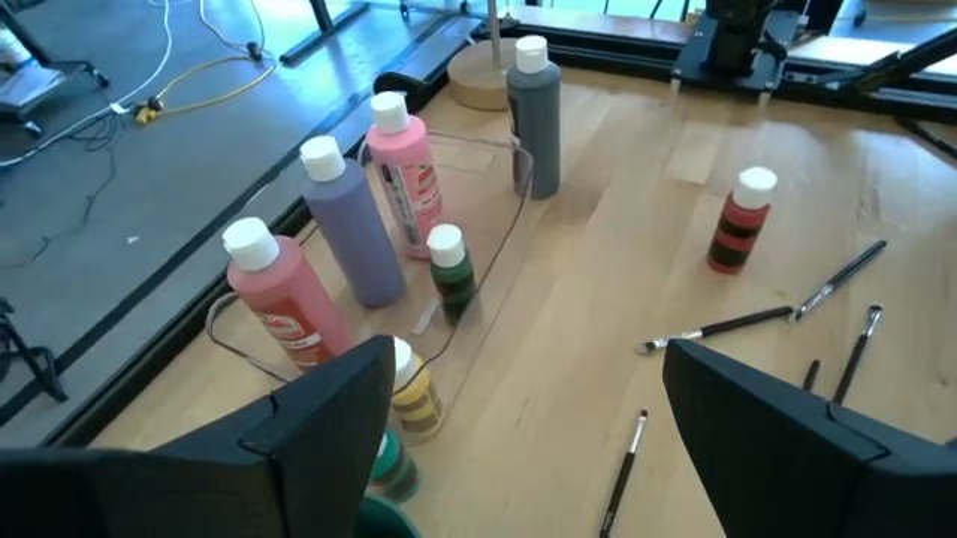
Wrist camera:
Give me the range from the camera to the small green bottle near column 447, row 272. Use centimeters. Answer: 37.4 cm
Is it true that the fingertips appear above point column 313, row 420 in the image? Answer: yes
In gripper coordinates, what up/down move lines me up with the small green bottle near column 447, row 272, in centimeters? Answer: 7.2 cm down
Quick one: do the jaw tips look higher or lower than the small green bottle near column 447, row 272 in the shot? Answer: lower
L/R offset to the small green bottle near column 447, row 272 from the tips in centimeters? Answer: 3.8 cm left
